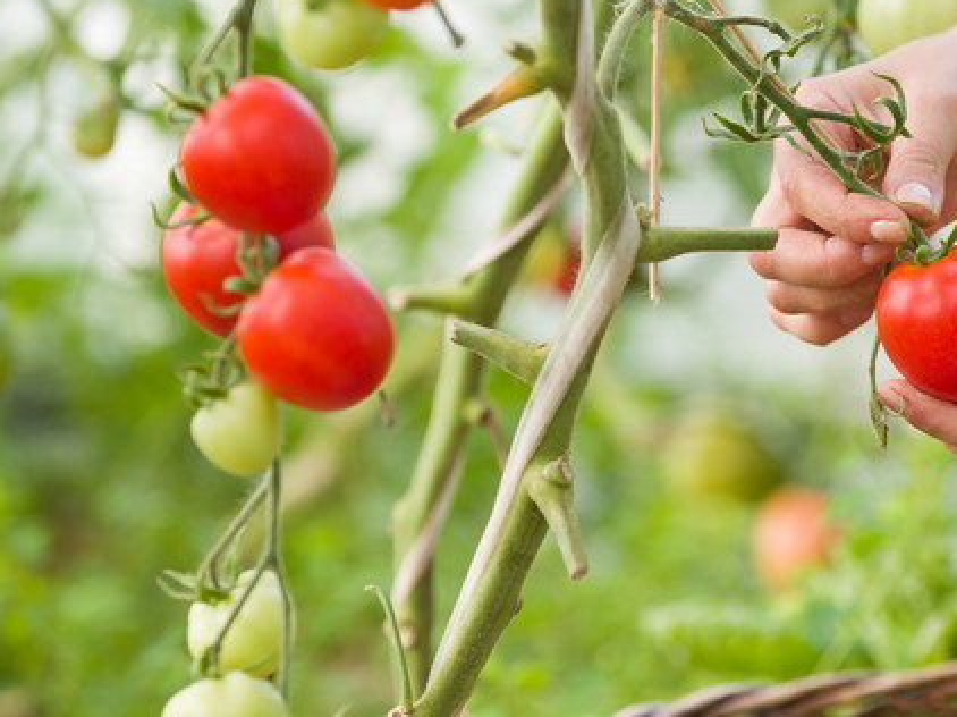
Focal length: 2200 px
the red tomato at (218, 264) depth from viewpoint: 83.0 cm
breadth of the red tomato at (218, 264): 6.5 cm
